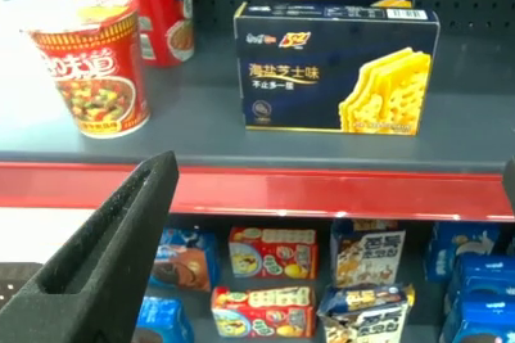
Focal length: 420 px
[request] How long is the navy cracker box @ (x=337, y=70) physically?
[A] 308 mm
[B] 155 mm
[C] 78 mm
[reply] B
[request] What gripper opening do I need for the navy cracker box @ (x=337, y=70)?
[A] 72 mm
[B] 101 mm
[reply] B
